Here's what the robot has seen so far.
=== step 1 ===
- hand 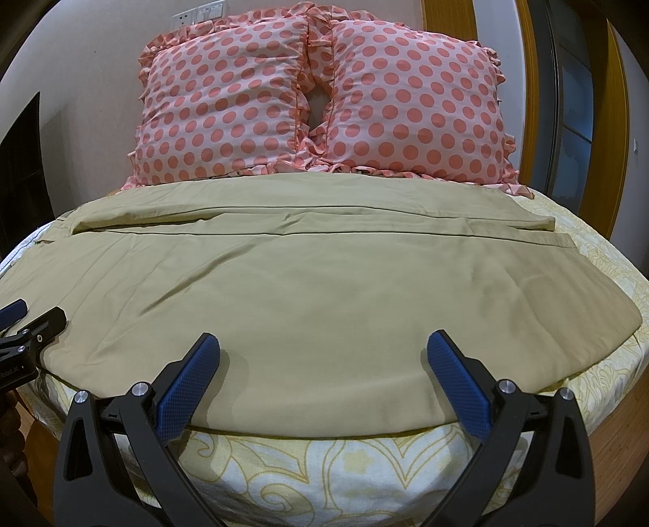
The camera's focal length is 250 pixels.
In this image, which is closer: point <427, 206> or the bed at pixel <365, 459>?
bed at pixel <365, 459>
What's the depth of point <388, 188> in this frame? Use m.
0.340
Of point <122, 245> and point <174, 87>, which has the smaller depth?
point <122, 245>
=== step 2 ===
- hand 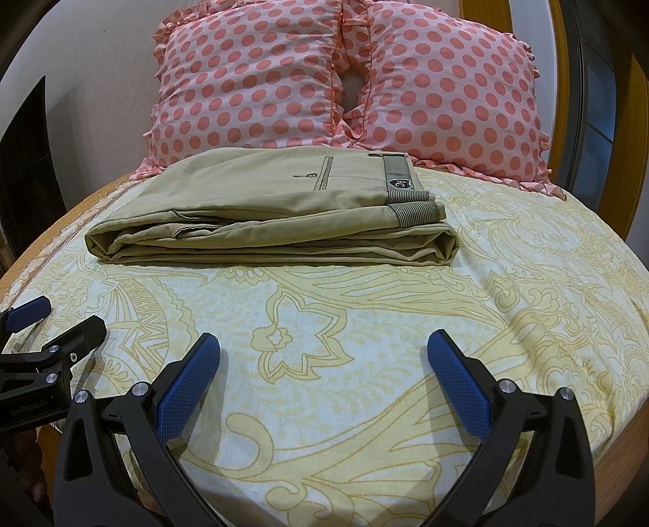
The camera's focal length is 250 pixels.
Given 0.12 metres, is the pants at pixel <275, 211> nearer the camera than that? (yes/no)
No.
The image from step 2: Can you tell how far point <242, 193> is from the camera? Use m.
0.207
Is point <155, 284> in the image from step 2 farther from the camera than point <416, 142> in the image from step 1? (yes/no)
No.
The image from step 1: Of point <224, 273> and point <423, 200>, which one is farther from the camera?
point <423, 200>
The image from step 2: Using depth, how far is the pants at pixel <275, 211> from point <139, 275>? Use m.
0.121
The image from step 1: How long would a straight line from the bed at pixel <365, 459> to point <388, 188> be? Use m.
0.332
